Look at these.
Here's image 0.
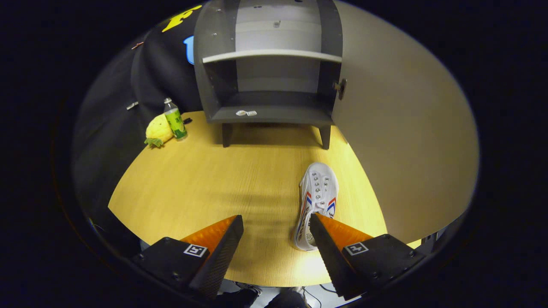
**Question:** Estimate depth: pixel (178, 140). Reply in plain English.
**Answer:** Roughly 46.8cm.

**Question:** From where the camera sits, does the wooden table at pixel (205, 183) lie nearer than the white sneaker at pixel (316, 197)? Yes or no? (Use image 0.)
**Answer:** No

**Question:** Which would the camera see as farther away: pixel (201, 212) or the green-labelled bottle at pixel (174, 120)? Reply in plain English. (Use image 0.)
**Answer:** That would be the green-labelled bottle at pixel (174, 120).

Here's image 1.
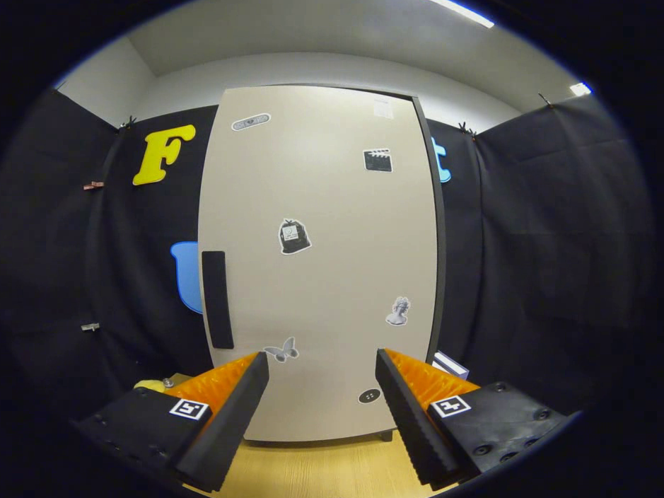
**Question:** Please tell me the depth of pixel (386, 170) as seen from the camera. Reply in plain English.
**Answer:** Maybe 33.6cm.

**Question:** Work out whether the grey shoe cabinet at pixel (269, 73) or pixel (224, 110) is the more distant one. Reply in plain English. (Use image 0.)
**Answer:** That would be the grey shoe cabinet at pixel (269, 73).

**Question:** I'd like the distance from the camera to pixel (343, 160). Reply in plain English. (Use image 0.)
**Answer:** The depth is 39.7cm.

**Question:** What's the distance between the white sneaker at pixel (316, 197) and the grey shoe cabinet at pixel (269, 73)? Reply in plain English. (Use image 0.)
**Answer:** My estimate is 56.5cm.

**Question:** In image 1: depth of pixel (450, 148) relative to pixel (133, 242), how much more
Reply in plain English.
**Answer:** The gap is 24.8cm.

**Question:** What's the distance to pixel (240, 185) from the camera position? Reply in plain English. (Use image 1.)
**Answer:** Approximately 29.5cm.

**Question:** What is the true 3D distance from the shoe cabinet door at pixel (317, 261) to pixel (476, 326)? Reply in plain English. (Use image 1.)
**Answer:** approx 98.3cm

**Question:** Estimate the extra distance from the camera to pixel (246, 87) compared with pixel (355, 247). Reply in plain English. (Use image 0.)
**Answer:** 47.7cm more distance.

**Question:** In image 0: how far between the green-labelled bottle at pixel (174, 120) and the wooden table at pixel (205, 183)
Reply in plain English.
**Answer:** roughly 31.6cm

